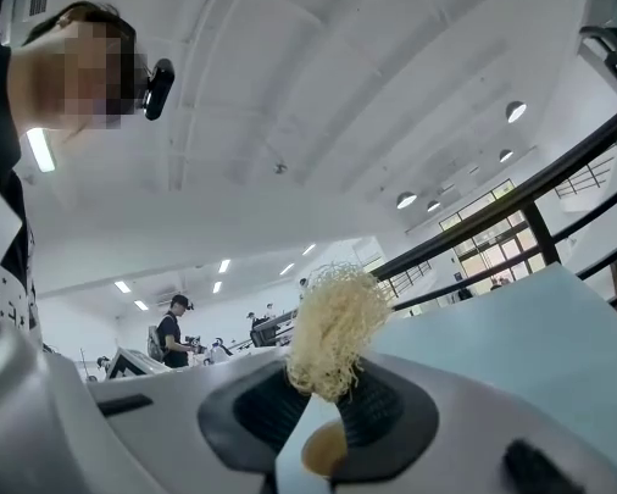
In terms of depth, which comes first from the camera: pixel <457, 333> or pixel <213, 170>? It looks like pixel <457, 333> is nearer.
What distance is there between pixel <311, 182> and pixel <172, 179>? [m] Somewhere around 2.95 m.
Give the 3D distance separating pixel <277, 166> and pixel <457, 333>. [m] I get 2.76 m.
